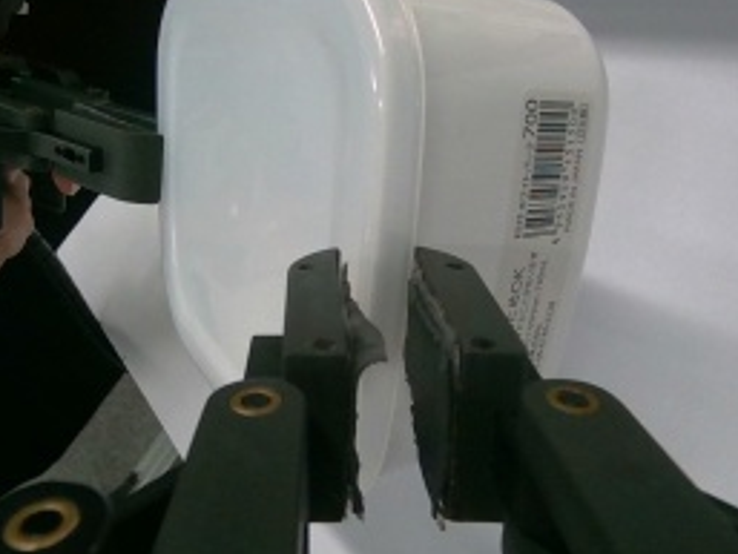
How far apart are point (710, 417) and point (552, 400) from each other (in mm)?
123

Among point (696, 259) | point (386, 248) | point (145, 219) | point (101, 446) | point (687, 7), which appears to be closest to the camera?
point (386, 248)

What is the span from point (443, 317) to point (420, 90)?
3.8 centimetres

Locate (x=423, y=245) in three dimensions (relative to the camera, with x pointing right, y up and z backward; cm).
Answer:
(1.0, 0.6, -11.8)

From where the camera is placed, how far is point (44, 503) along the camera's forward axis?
54 mm

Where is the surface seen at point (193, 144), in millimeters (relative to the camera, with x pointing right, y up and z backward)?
(-53, 40, -186)

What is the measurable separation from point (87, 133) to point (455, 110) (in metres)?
0.137

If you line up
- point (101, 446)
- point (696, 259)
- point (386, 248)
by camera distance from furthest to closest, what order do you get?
point (101, 446) → point (696, 259) → point (386, 248)

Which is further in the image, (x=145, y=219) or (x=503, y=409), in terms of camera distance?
(x=145, y=219)

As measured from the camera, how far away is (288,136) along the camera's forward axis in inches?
5.49

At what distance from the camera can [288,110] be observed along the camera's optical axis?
0.451 feet

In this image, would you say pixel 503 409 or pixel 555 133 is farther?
pixel 555 133

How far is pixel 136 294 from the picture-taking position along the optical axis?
38.8 centimetres

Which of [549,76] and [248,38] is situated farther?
[248,38]

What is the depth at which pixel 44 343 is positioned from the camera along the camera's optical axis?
1226 millimetres

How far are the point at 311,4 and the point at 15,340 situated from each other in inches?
50.51

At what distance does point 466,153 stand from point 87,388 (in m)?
1.388

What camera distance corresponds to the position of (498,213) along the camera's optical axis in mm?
131

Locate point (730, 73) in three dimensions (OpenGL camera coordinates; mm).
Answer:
(120, 68, -215)

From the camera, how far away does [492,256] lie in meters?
0.136

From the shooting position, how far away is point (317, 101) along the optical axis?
12.3 cm

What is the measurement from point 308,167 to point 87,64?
1036 millimetres

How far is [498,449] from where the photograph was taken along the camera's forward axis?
7.7 centimetres
